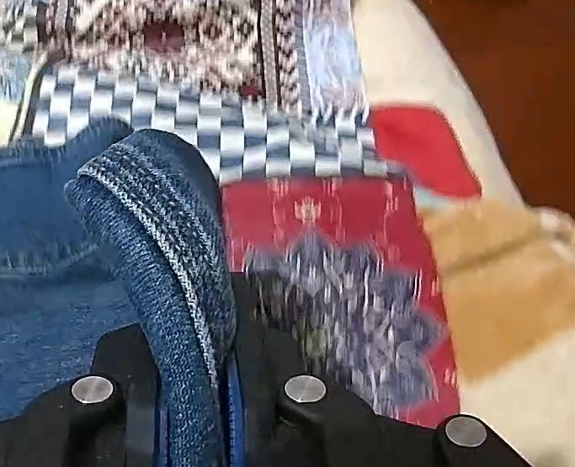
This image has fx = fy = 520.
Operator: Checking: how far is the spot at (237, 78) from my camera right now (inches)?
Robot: 15.3 inches
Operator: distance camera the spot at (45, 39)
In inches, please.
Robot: 15.1 inches
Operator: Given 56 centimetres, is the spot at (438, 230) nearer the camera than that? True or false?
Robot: True
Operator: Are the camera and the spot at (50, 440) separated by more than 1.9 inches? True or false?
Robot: True
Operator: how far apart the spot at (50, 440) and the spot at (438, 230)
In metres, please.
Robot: 0.250 metres
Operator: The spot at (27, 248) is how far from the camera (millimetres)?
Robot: 195 millimetres
